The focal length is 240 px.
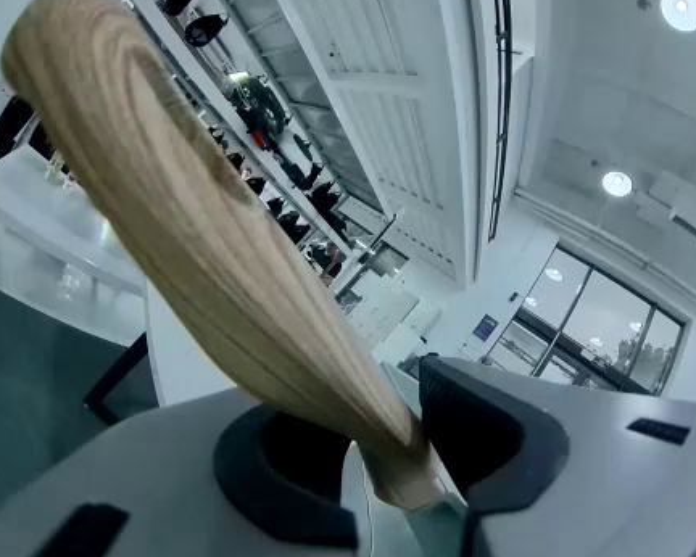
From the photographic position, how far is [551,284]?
4.031 m

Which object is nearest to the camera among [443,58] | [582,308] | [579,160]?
[443,58]

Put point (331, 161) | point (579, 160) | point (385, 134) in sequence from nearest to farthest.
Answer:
point (331, 161), point (385, 134), point (579, 160)

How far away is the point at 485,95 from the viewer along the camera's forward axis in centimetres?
135.2

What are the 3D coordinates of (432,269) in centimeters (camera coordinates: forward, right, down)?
(486.9, 175.4, -16.4)

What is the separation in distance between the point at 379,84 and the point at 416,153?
1061 mm

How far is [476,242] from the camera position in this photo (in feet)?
10.817

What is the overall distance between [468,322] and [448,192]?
112.55 inches

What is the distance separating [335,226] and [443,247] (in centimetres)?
344.3

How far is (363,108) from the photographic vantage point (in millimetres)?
2544

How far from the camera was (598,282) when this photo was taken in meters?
3.638

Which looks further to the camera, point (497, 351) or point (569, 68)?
point (497, 351)

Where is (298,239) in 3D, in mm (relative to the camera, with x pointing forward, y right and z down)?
(2159, -443, -347)

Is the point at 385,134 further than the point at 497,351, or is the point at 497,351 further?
the point at 497,351

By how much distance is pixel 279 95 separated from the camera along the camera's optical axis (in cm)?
133.2

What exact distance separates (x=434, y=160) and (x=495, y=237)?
3027 mm

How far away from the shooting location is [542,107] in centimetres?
256.4

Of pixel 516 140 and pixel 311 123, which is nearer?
pixel 311 123

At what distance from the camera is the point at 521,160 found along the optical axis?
3.759 m

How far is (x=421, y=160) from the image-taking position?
2676 millimetres

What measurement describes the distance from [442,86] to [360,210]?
155.46 inches

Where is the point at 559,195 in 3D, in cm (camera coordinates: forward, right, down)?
(384.1, 449.0, -167.5)

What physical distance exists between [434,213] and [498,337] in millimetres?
2627
